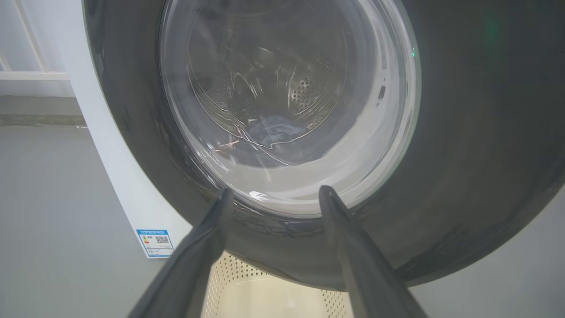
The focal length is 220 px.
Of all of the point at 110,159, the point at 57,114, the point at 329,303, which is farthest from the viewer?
the point at 57,114

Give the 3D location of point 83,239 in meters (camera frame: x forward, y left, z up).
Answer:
(0.583, 0.564, -0.196)

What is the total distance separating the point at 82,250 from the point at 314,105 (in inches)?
27.72

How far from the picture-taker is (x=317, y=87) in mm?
375

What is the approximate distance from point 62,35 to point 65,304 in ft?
1.799

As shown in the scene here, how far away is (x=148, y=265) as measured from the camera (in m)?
0.544

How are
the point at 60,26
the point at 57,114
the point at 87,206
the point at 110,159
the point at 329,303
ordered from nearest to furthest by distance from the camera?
the point at 60,26 → the point at 110,159 → the point at 329,303 → the point at 87,206 → the point at 57,114

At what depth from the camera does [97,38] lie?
9.09 inches

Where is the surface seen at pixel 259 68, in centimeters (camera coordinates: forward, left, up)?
(35.2, 4.0, 16.6)

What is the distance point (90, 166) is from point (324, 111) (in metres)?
0.950

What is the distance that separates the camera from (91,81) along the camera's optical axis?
299 millimetres

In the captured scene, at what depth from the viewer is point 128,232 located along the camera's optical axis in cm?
60.8

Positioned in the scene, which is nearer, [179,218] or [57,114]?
[179,218]

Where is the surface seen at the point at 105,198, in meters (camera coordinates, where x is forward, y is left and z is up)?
(0.709, 0.603, -0.095)

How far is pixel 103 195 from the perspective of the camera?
0.714 m

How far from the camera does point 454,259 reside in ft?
0.636

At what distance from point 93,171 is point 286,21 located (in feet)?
3.002

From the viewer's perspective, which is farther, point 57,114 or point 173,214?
point 57,114

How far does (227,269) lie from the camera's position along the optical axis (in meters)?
0.500

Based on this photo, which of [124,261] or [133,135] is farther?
[124,261]

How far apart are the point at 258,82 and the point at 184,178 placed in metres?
0.206

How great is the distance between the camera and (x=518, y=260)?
669mm

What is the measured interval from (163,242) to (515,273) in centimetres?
101.9
